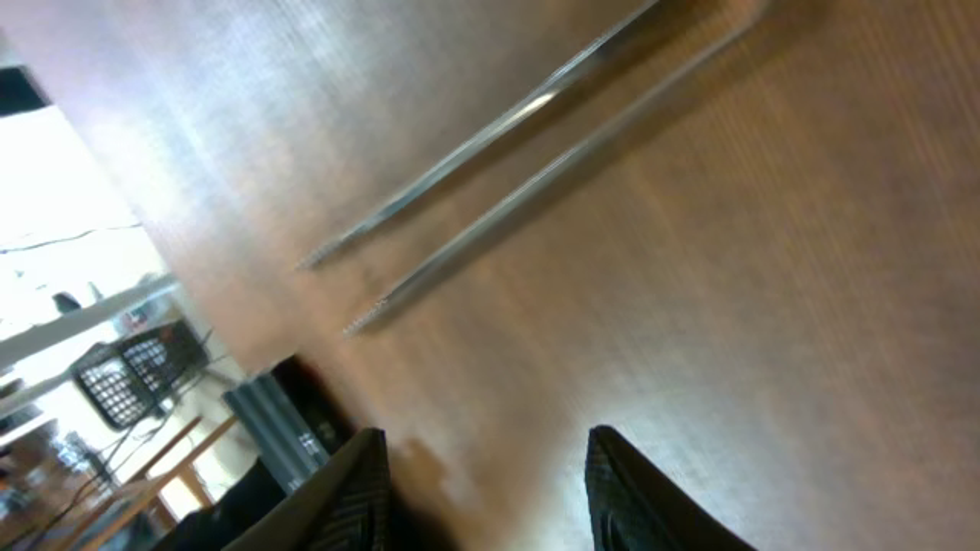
(1) Along the approach axis, how far is the shiny metal utensil at (640, 106) ahead of the jaws in cm? Digits only.
Solution: 10.4
(2) Lateral offset, tool tip to the shiny metal utensil at (640, 106) in cm? Digits only. Use signs: + is right.
Solution: +5.0
(3) wrist cam says up or down from the gripper axis for the shiny metal utensil at (640, 106)?
Solution: up
